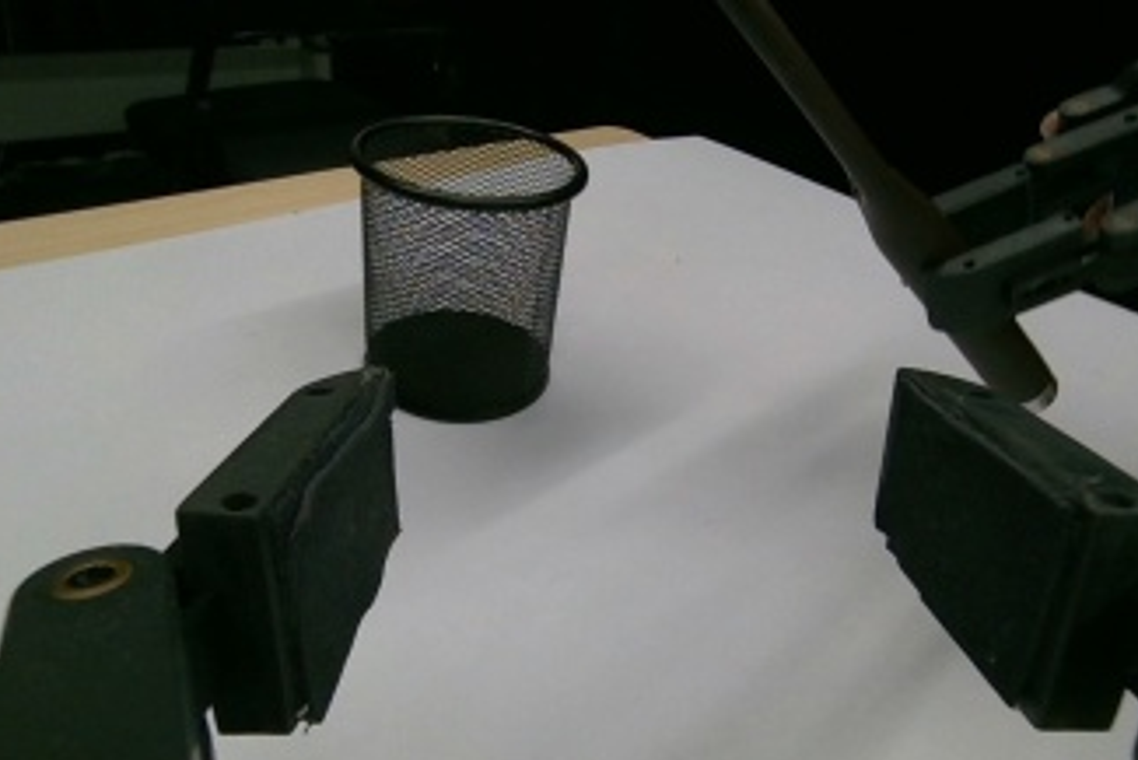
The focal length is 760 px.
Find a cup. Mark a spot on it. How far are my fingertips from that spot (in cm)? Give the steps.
Where the fingertips would meet: at (659, 434), depth ≈ 11.2 cm
Cup: at (453, 271), depth ≈ 27.6 cm
Forward = object depth - fingertip depth = 27.6 - 11.2 = 16.4 cm
Right of the fingertips ≈ -6.0 cm
Down from the fingertips ≈ -5.6 cm
Total distance = sqrt(forward^2 + right^2 + down^2) = sqrt(16.4^2 + (-6.0)^2 + (-5.6)^2) = 18.3 cm
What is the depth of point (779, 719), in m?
0.23
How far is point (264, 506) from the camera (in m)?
0.07
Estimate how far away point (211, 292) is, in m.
0.37
